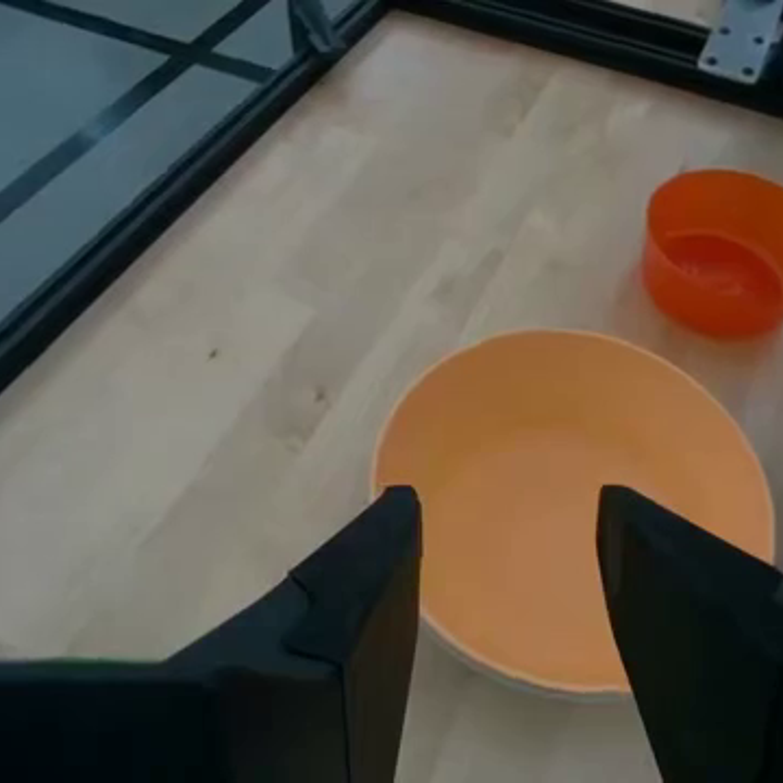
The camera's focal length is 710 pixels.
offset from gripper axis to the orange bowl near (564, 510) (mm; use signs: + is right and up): (46, -119)
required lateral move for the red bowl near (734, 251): right
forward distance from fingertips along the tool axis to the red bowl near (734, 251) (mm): 396
